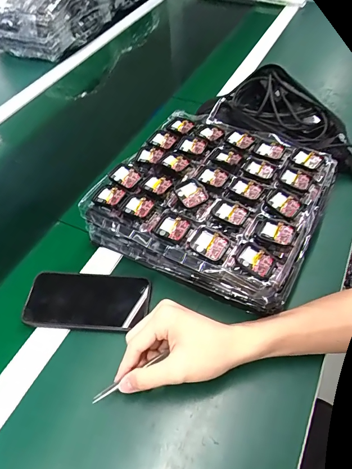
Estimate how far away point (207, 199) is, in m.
0.465
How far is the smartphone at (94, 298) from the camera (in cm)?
45.0
